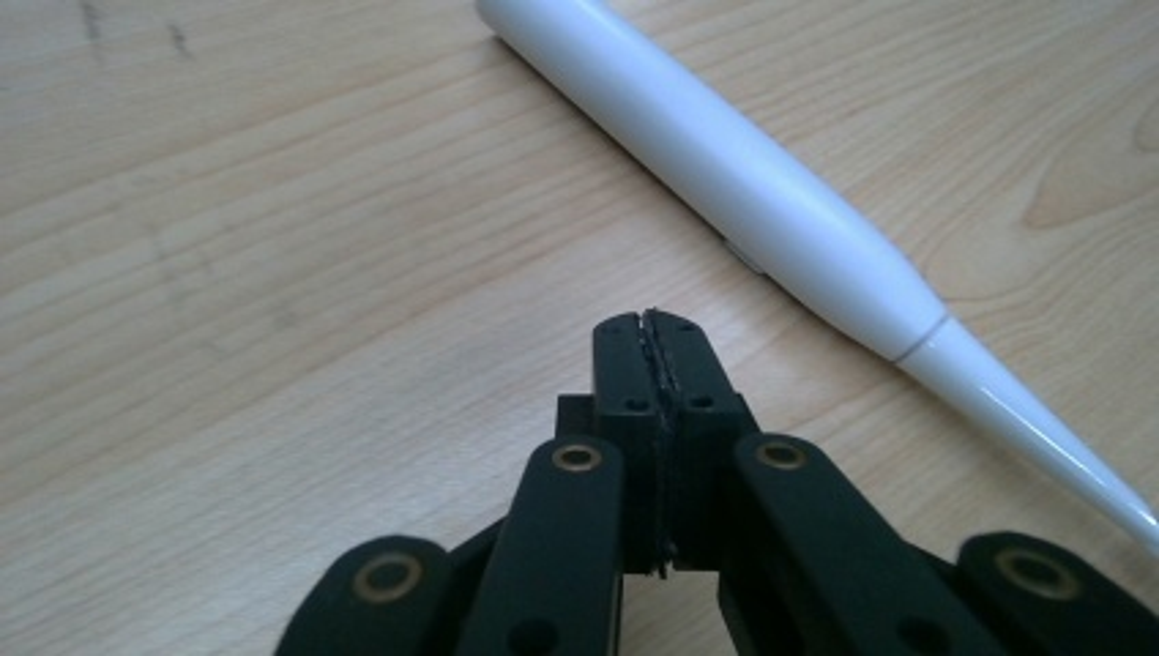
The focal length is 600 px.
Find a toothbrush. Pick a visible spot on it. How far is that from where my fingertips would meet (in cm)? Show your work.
Where the fingertips would meet: at (630, 367), depth ≈ 11.4 cm
Toothbrush: at (764, 206), depth ≈ 14.2 cm
Forward = object depth - fingertip depth = 14.2 - 11.4 = 2.8 cm
Right of the fingertips ≈ 3.5 cm
Down from the fingertips ≈ -3.7 cm
Straight-line distance = √(forward² + right² + down²) = √(2.8² + 3.5² + (-3.7)²) = 5.8 cm
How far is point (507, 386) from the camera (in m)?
0.135
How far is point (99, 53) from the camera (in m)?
0.170
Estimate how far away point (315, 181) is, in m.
0.155
